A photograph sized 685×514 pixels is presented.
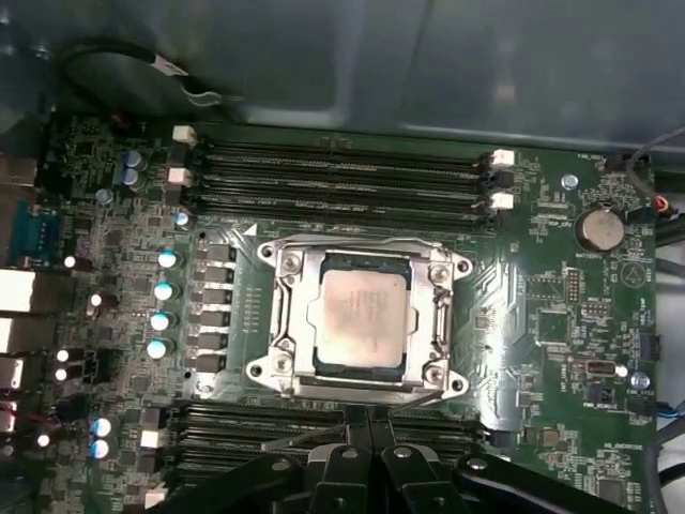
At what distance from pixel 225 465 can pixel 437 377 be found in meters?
0.10

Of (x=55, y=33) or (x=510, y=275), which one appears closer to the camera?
(x=55, y=33)

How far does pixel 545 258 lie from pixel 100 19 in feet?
0.69

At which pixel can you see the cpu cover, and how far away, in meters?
(288, 284), 0.199 meters

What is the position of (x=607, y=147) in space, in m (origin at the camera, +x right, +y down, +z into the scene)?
(0.132, -0.056, 0.207)

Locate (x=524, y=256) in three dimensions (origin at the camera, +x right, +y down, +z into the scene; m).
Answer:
(0.090, -0.003, 0.206)

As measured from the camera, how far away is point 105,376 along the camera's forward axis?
19.5cm

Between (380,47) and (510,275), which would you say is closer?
(380,47)

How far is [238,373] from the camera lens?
7.76 inches

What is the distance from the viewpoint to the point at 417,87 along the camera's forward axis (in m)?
0.17

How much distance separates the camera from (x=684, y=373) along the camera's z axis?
0.21m

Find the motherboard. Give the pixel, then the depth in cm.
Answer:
[557,322], 20.3 cm

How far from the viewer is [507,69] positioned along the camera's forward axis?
15.3cm

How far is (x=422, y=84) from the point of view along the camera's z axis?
167mm

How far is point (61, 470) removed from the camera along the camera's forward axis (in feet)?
0.63

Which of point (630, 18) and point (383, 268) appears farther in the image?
point (383, 268)

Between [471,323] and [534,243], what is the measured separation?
1.99 inches

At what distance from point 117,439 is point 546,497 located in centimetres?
18.0

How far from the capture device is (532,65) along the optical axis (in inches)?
5.92
